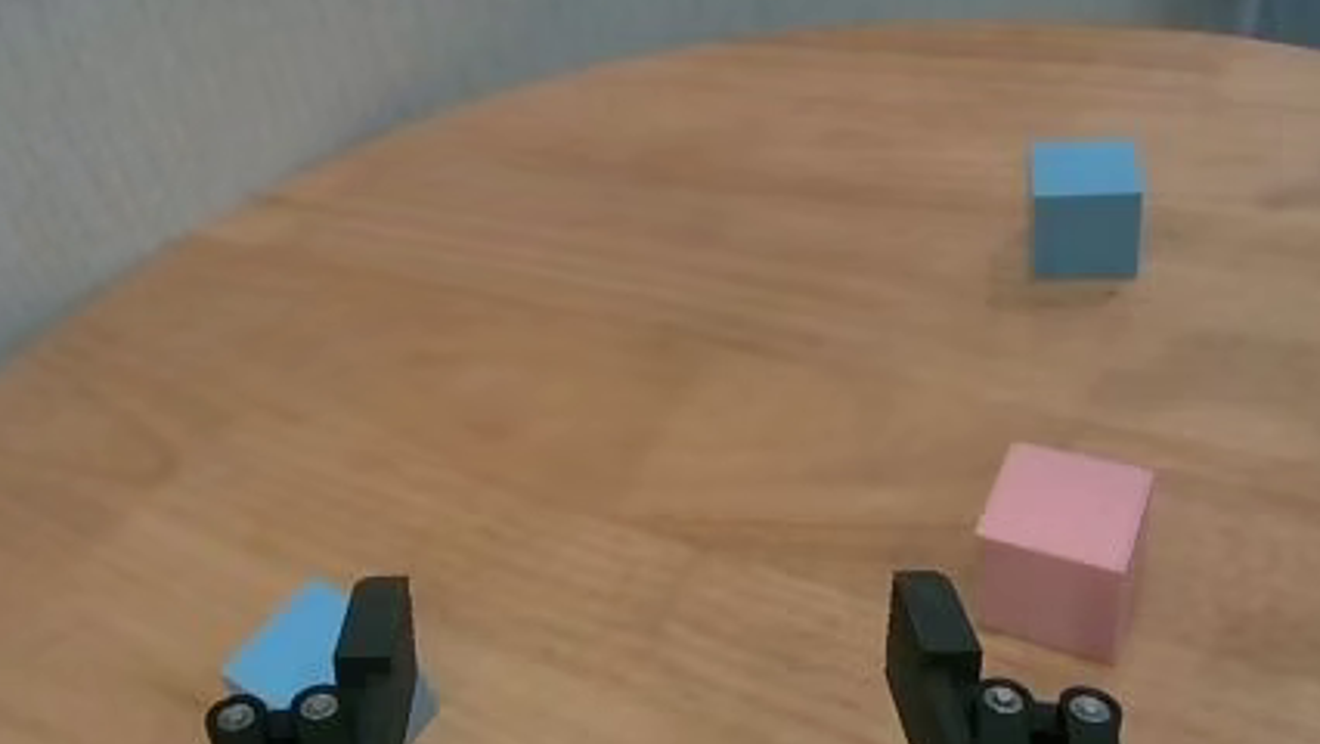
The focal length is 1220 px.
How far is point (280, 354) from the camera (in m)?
0.414
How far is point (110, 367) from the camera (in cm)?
42.7
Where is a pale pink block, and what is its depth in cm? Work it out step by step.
Position in the image: (1061, 528)
Opposite edges: (1040, 642), (1077, 454)
Span in the image = √((1077 - 1040)² + (642 - 454)²) = 192 px
Real span ≈ 4.2 cm
Depth = focal length · real span / span in the image = 1220 · 4.2 / 192 = 26.7 cm
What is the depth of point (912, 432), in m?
0.326
